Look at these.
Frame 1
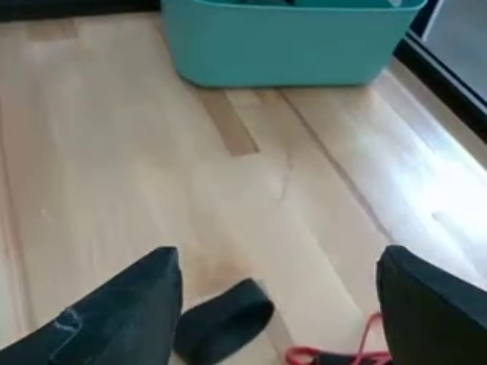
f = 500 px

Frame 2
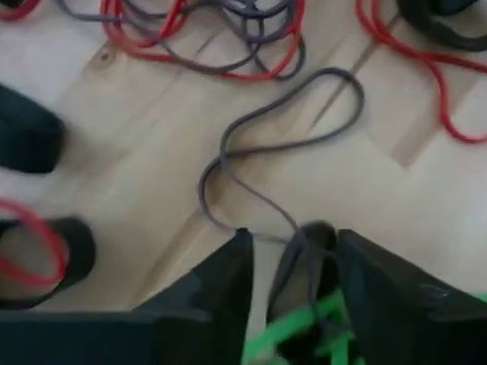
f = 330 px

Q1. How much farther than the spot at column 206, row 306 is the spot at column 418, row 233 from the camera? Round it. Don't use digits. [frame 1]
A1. eight centimetres

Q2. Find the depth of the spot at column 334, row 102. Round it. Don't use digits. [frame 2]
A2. fourteen centimetres

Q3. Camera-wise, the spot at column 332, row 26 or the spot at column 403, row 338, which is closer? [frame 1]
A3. the spot at column 403, row 338

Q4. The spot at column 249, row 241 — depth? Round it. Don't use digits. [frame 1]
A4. twenty-nine centimetres

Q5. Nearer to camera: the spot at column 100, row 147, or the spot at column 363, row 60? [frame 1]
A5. the spot at column 100, row 147

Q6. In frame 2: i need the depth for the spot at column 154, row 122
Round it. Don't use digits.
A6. fourteen centimetres

